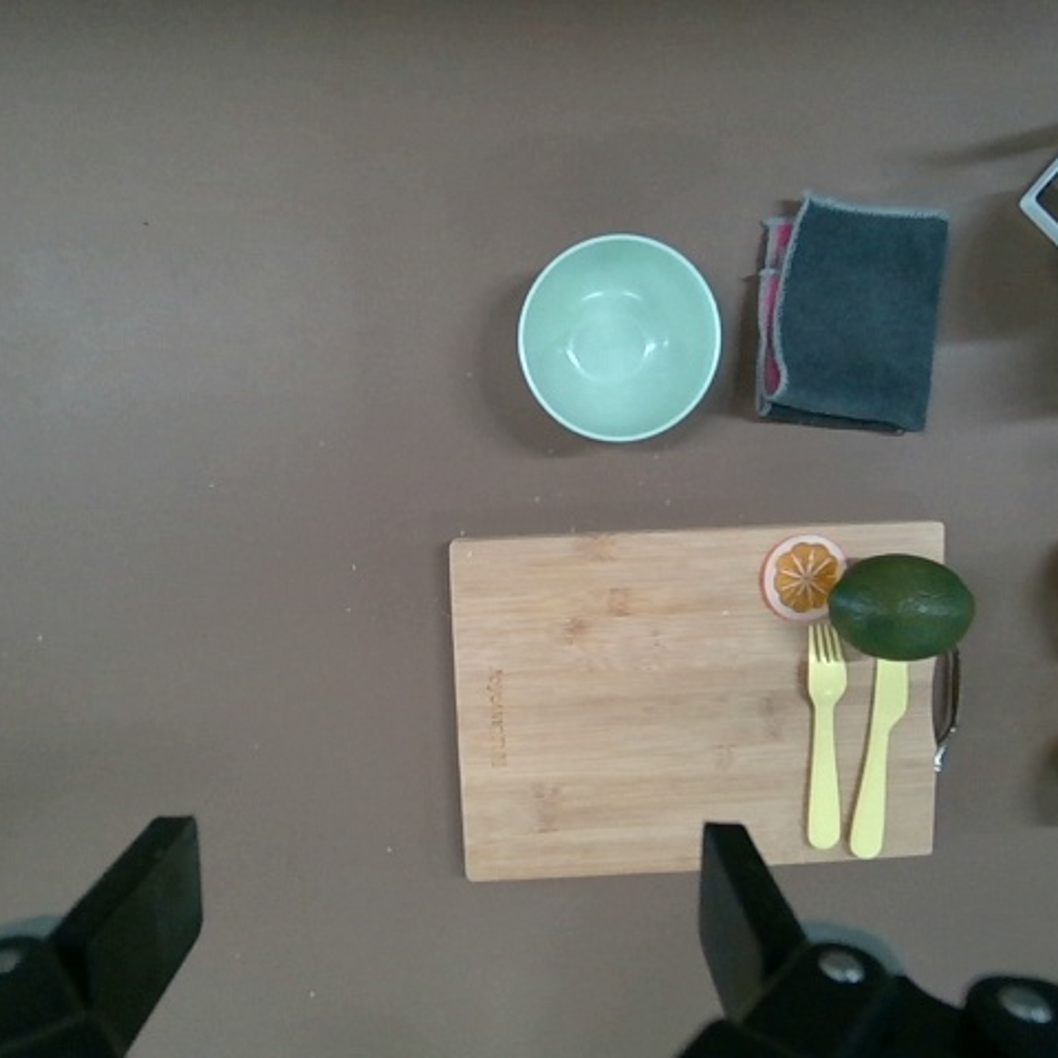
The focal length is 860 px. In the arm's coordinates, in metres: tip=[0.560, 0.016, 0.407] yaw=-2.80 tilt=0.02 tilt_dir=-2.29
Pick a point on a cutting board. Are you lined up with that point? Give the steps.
Cutting board: pixel (633, 695)
Spot straight below the gripper: (482, 560)
Error right in the image ≈ 0.101 m
Error up in the image ≈ -0.093 m
Image right, in the arm's axes = (cos(yaw), sin(yaw)) = (cos(-2.80), sin(-2.80)) = (-0.942, -0.335)
Image up, in the arm's axes = (-sin(yaw), cos(yaw)) = (0.335, -0.942)
Move = error right × image right + error up × image up = 0.101 × (-0.942, -0.335) + (-0.093) × (0.335, -0.942) = (-0.126, 0.054) m
Target = tip + move = (0.560, 0.016) + (-0.126, 0.054) = (0.434, 0.070) m
Distance to move = √((-0.126)² + 0.054²) = 0.137 m
Lined up (within 0.02 m)? 0.137 ≥ 0.02, so no
